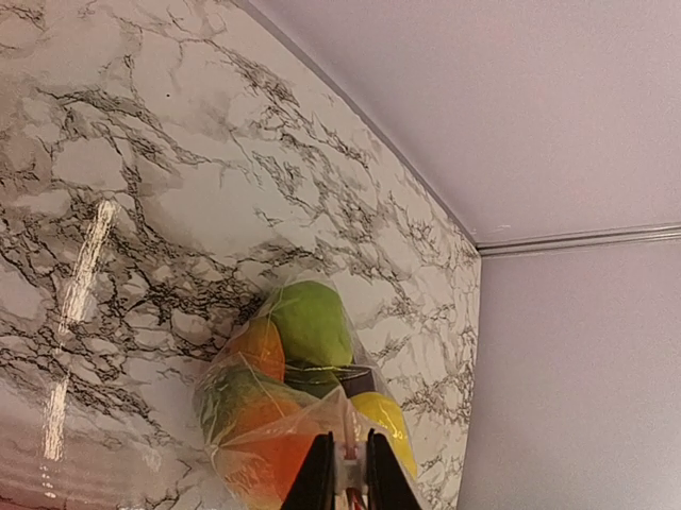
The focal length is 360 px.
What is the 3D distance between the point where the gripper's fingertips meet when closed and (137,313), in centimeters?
20.3

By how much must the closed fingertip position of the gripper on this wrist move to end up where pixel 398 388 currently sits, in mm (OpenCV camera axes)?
(75, 133, 412)

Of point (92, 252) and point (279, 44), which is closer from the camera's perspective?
point (92, 252)

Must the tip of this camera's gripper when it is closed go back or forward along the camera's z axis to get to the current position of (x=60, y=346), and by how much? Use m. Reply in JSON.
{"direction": "forward", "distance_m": 0.084}

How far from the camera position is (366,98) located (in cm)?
49.3

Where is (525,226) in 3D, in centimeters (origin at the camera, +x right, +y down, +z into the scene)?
(42.9, -8.6, 79.2)

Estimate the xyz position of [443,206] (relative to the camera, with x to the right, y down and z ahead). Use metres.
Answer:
(0.199, -0.115, 0.719)

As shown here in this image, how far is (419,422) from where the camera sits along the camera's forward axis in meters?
0.553

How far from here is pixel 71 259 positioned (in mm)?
191

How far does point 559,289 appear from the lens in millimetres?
781

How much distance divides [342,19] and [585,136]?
1.364 feet

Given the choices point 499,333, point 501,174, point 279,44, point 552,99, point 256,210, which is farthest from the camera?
point 499,333

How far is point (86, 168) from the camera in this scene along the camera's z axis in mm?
200

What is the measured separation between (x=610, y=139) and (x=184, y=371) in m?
0.662

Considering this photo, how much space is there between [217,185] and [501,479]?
85.1cm

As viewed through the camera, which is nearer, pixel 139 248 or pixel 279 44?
pixel 139 248

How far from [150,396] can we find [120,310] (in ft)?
0.221

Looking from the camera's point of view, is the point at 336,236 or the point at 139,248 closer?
the point at 139,248

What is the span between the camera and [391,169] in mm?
541

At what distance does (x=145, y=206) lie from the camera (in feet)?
0.782

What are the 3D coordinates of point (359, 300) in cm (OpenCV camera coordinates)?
(1.5, 4.7, 44.5)

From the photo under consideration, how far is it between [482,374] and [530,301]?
218 mm

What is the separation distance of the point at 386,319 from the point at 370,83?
1.098ft

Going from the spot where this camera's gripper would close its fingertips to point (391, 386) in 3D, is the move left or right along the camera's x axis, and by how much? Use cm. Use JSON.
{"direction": "right", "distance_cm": 6.2}

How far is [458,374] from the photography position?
0.704 meters

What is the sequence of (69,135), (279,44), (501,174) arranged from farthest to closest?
(501,174), (279,44), (69,135)

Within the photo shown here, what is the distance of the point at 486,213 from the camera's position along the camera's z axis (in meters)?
0.763
